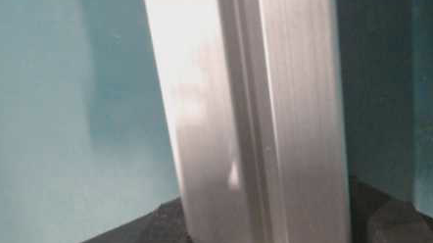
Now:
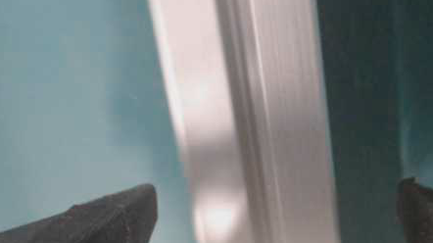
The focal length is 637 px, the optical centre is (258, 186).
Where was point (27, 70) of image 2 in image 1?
out of view
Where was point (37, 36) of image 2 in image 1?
out of view
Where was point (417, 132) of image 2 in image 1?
[430, 84]
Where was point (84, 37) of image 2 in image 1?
out of view
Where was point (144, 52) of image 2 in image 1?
out of view
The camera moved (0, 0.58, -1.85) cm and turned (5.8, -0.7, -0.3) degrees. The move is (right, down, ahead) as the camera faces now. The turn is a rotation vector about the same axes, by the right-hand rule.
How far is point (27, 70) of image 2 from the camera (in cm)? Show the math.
Match in image 1: out of view, so can't triangulate
Depth ≈ 17.5 cm
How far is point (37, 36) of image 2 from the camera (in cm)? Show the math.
Match in image 1: out of view, so can't triangulate
Depth ≈ 17.2 cm
